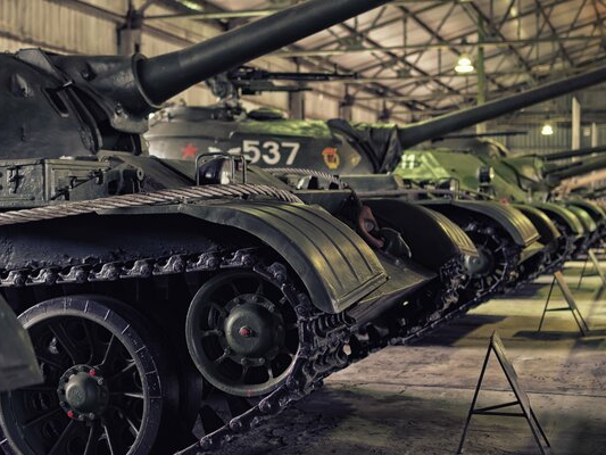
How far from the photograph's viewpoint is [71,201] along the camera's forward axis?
16.0 ft

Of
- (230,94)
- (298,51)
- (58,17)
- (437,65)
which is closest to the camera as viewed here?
(230,94)

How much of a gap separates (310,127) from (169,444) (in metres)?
6.35

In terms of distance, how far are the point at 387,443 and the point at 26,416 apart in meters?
2.00

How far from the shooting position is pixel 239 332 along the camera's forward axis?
187 inches

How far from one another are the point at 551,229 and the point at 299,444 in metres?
6.55

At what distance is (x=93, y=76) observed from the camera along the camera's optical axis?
6120 millimetres

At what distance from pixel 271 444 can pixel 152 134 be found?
505 cm

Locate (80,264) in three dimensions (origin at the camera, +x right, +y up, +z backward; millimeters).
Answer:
(-1057, -175, -5020)

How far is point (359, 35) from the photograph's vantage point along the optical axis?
26.2 meters

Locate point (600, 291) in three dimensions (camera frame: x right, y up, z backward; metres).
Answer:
(4.20, -0.91, -15.01)

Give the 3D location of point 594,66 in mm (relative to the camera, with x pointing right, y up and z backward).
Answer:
(10174, 5624, -37211)

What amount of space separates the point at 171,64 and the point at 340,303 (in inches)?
83.0

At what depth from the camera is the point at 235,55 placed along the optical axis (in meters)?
5.72

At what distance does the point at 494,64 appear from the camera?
125 ft

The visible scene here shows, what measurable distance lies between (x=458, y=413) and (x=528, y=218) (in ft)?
15.1

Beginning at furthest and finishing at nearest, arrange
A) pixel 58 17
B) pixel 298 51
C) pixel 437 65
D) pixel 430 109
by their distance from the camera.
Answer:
pixel 430 109
pixel 437 65
pixel 298 51
pixel 58 17

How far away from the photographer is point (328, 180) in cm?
739

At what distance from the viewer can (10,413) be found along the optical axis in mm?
5094

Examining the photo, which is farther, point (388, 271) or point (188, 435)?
point (388, 271)

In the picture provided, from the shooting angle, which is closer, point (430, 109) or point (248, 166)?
point (248, 166)

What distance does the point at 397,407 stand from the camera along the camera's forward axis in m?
6.96

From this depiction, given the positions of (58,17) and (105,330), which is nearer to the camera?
(105,330)
